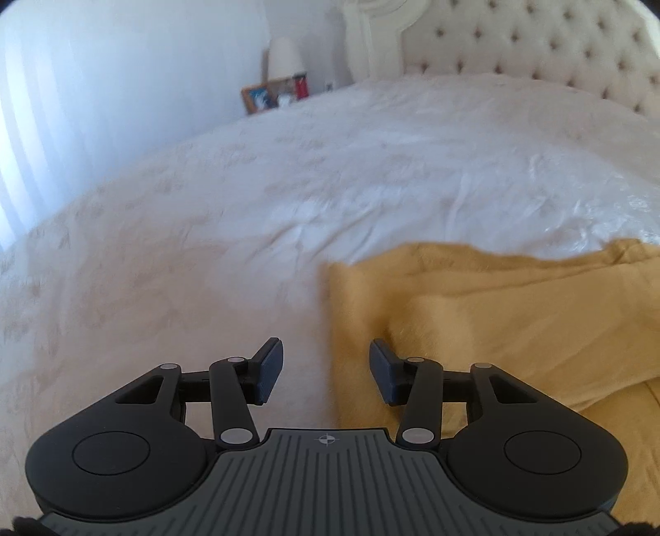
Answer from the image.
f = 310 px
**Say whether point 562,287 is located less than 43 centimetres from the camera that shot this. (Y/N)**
Y

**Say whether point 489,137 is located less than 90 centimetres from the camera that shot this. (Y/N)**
Y

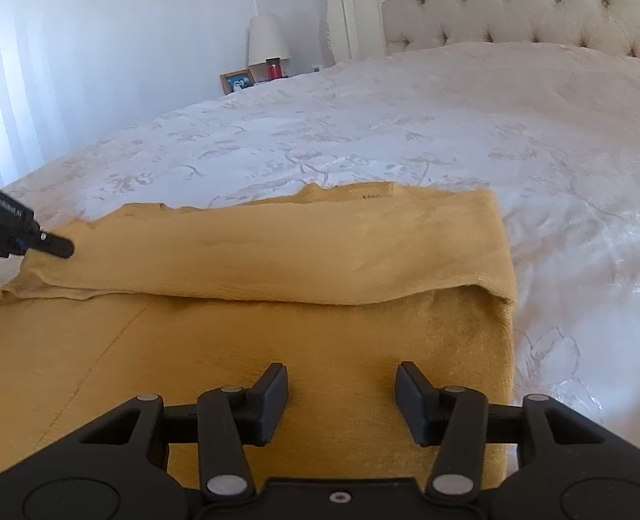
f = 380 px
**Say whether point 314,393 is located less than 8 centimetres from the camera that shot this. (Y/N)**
N

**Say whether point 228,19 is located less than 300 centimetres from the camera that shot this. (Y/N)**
Y

